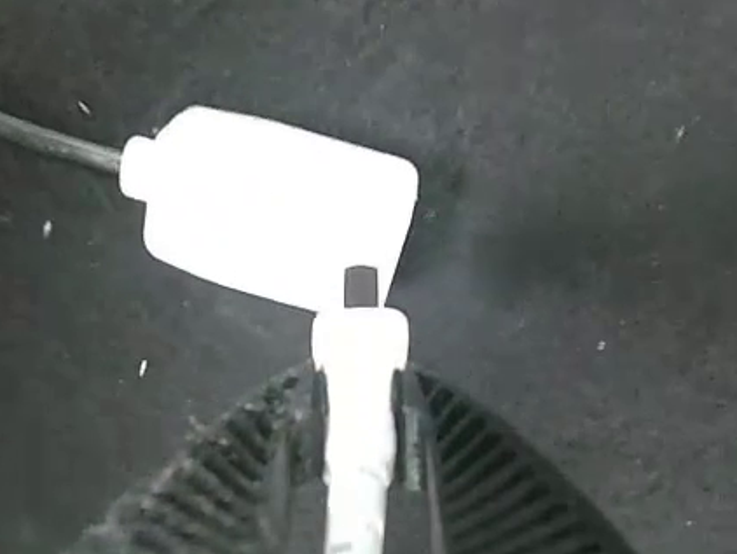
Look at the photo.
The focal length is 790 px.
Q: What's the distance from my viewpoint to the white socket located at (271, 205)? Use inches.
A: 5.9 in or so.
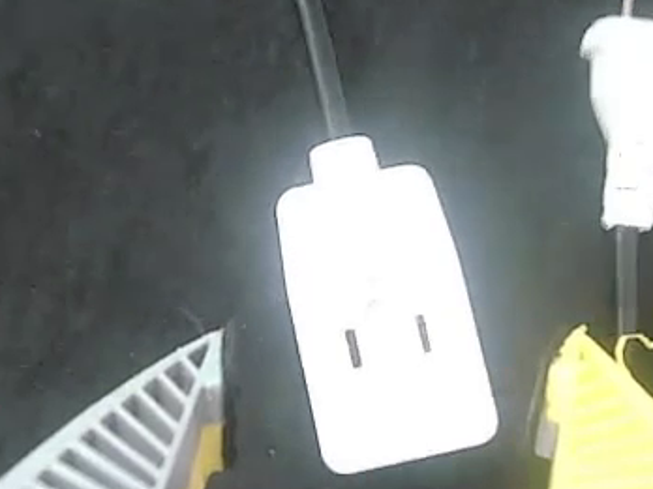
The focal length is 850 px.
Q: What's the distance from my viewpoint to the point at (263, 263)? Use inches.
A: 6.4 in or so.
